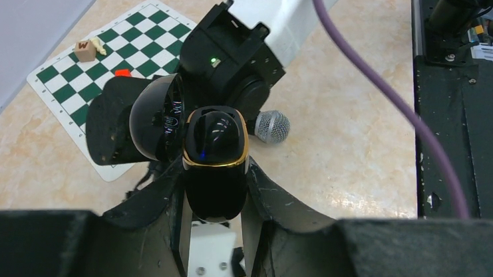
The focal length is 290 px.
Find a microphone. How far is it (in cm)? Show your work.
Pixel: (268, 127)
Edge pixels: (261, 139), (278, 111)
Apparent size = sqrt((278 - 261)**2 + (139 - 111)**2) = 33 px
True size ~ 4.8 cm
Distance = focal length * true size / apparent size = 290 * 4.8 / 33 = 42.2 cm
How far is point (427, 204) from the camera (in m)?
0.375
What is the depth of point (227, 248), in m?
0.223
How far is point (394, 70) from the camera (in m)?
0.499
